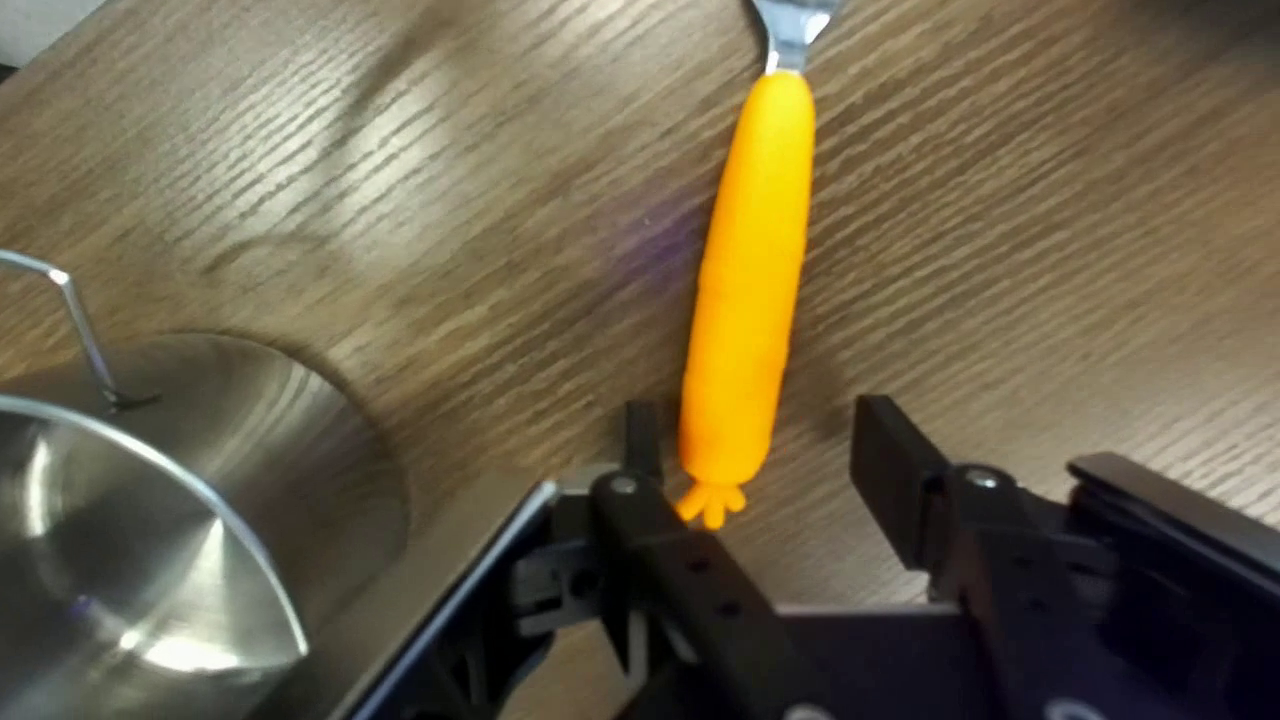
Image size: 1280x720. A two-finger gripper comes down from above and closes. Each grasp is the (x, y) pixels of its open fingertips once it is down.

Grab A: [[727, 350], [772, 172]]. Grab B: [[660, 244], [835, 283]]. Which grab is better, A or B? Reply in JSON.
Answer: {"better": "B", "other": "too_narrow"}

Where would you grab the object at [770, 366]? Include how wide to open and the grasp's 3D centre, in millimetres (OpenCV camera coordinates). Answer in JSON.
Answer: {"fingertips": [[637, 317], [837, 342]], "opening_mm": 47, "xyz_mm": [22, -8, 170]}

